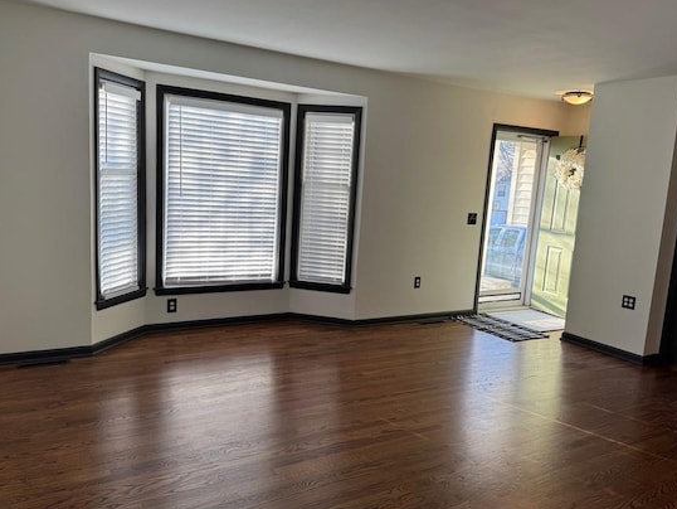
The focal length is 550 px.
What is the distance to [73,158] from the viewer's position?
3.82m

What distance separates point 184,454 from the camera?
9.14 feet

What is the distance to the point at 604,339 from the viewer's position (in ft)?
16.4

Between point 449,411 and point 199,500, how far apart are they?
1.72m

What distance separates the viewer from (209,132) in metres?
4.76

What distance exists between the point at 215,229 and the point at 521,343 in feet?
9.88

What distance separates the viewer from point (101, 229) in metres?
4.10

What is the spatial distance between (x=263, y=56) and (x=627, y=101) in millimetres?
3107

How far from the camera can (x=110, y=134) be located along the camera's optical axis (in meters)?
4.12

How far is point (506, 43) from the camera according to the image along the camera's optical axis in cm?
375

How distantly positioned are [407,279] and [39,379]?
338cm

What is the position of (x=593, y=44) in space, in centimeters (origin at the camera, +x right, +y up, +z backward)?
(167, 137, -364)

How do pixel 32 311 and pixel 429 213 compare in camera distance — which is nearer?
pixel 32 311

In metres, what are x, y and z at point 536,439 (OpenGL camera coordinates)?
(1.14, -1.06, -3.19)

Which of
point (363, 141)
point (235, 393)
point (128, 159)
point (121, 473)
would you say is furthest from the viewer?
point (363, 141)

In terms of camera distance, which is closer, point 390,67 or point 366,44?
point 366,44

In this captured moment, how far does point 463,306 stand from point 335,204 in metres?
1.94

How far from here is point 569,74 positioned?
4673 mm

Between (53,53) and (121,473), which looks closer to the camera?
(121,473)

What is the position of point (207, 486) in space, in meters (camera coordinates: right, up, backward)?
(-0.60, -1.06, -2.51)

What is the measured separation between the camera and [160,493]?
244 cm

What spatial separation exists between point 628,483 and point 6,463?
302 centimetres

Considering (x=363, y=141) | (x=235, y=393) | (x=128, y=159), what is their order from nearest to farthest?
(x=235, y=393)
(x=128, y=159)
(x=363, y=141)
